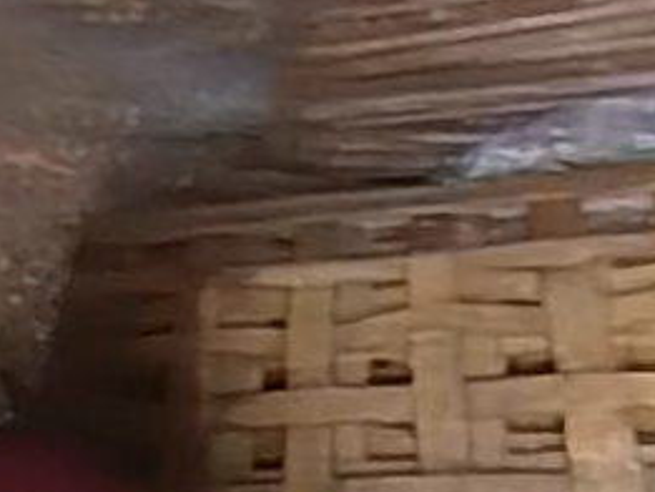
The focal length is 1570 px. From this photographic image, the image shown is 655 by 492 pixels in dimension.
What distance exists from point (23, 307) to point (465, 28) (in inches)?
19.26

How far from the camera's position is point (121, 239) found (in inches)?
40.83

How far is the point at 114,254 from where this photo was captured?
1017 millimetres

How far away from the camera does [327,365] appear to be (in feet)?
2.99

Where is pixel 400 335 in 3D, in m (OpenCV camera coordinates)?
(0.042, 0.052, 0.919)

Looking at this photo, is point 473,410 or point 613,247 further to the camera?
point 613,247

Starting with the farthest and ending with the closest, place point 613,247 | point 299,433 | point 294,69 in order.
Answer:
point 294,69
point 613,247
point 299,433

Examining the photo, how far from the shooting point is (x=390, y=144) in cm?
111.7

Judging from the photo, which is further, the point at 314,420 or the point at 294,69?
the point at 294,69

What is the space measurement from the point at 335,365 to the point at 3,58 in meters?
0.90

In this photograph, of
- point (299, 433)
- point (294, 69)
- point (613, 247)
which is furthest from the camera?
point (294, 69)

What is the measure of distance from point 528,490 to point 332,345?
0.536 ft

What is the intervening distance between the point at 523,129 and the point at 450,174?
0.187 feet

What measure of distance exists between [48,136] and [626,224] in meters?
0.73

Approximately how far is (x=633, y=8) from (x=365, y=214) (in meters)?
0.22

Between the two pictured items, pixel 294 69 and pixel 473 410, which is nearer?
pixel 473 410

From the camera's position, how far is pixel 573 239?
972mm

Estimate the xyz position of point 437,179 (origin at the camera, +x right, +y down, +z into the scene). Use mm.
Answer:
(75, -45, 1079)

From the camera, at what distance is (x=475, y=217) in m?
1.02

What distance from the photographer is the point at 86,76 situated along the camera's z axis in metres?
1.61

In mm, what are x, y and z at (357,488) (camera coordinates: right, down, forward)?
(16, 127, 820)

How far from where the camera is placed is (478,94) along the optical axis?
1.08m

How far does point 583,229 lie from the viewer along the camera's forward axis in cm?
100.8
